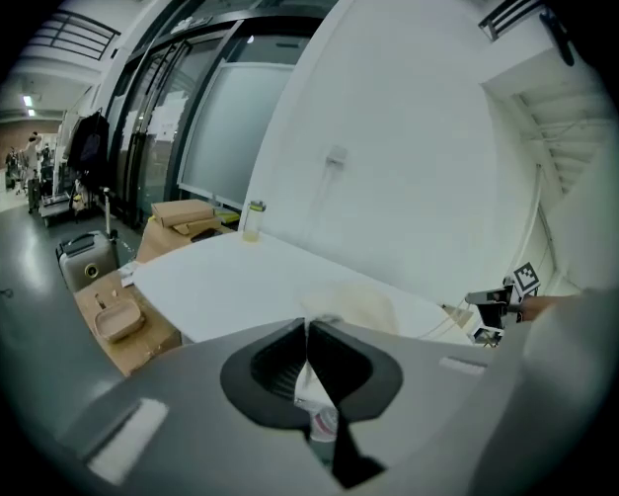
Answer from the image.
Q1. Camera distance of pixel 292,306? Give it in inches. Format: JSON
A1. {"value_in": 14.2}

Q2. Checking: how far is pixel 287,195 from pixel 374,186? Give it in inches. Format: JSON
A2. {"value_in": 17.2}

Q3. Is it more than 40 inches from the camera to pixel 374,186? Format: JSON
A3. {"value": false}

